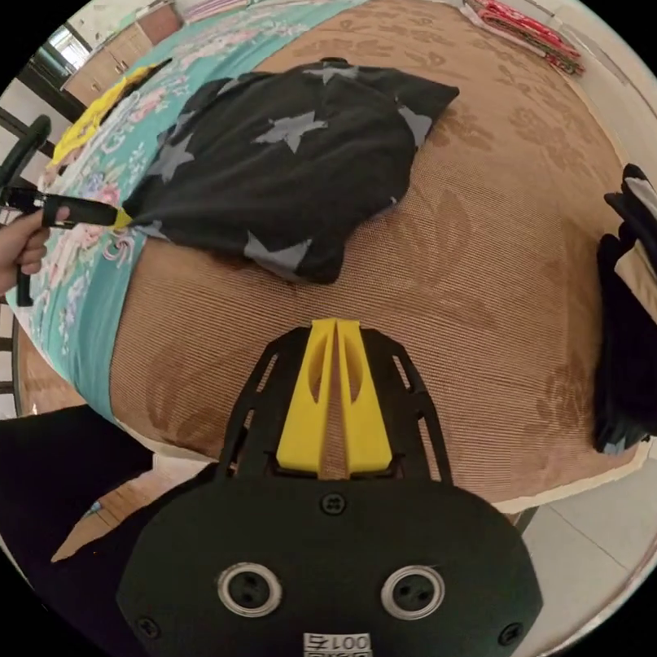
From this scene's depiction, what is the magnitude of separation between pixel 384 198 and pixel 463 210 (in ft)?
0.275

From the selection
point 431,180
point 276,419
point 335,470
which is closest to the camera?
point 276,419

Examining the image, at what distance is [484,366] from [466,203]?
160mm

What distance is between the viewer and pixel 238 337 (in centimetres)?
17.1

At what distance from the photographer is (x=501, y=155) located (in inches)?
7.29

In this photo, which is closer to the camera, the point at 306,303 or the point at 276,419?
the point at 276,419

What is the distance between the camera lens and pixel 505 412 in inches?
6.17

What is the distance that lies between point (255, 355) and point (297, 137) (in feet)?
0.695

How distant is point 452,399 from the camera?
161 millimetres

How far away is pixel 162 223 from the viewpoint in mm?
190

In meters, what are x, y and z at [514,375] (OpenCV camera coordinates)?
(0.168, 0.043, 0.164)

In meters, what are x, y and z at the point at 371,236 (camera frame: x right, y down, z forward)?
(0.037, -0.079, 0.187)

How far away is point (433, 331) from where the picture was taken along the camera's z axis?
0.172 meters

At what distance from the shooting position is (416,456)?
5.9 cm

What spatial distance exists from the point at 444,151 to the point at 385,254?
159mm

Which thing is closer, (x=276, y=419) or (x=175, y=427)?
(x=276, y=419)

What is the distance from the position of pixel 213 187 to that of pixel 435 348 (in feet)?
0.815

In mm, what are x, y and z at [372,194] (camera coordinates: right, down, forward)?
(38, -117, 178)

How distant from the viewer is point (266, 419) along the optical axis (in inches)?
2.77

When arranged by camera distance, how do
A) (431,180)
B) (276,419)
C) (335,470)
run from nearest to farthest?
(276,419) → (335,470) → (431,180)

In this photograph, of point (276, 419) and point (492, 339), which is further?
point (492, 339)

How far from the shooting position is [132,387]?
0.556 feet

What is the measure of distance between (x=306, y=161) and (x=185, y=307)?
170mm
